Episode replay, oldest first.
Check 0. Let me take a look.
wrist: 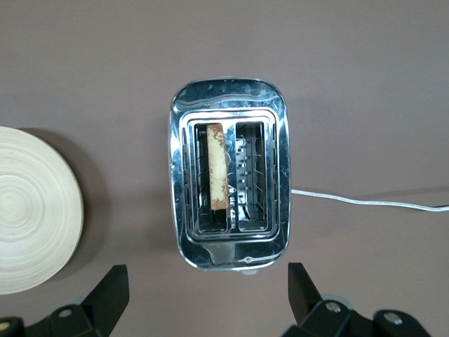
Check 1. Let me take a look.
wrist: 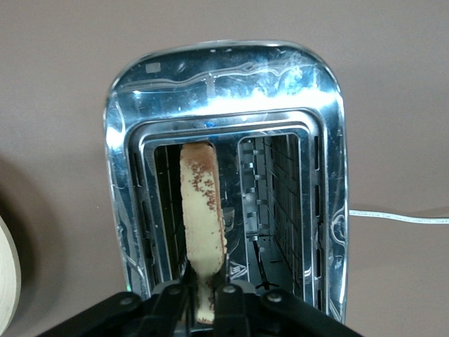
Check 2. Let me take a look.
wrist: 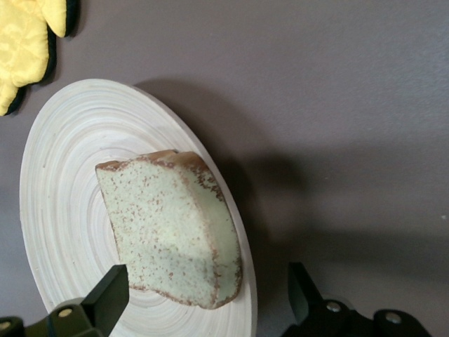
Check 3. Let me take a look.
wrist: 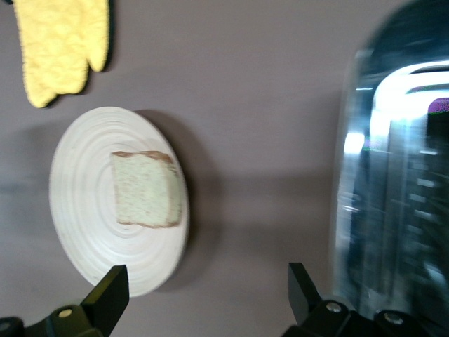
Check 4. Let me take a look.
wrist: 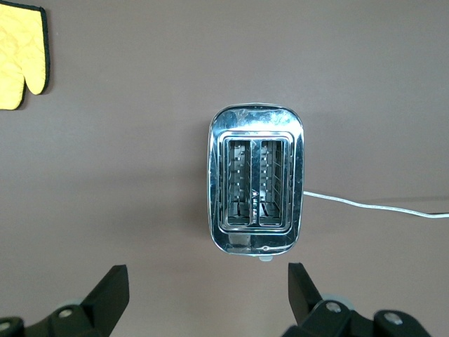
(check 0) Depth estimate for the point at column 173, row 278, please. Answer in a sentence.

The point at column 173, row 278 lies at roughly 21.3 in from the camera.

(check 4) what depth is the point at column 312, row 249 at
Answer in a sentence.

The depth of the point at column 312, row 249 is 25.0 in.

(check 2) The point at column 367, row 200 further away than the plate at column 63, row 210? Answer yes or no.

No.

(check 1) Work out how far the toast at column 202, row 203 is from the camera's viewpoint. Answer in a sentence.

Along the camera's viewing axis, the toast at column 202, row 203 is 5.4 in out.

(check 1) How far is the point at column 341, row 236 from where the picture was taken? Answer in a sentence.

The point at column 341, row 236 sits 7.1 in from the camera.

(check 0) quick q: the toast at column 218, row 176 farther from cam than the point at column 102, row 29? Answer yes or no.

No.

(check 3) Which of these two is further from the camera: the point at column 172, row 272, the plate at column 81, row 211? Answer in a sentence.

Comparing the point at column 172, row 272 with the plate at column 81, row 211, the object at greater depth is the plate at column 81, row 211.

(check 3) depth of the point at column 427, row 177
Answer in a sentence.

The photo places the point at column 427, row 177 at a depth of 5.2 in.

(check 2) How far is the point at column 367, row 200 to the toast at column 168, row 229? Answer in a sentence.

Measured point to point, the point at column 367, row 200 and the toast at column 168, row 229 are 5.0 in apart.

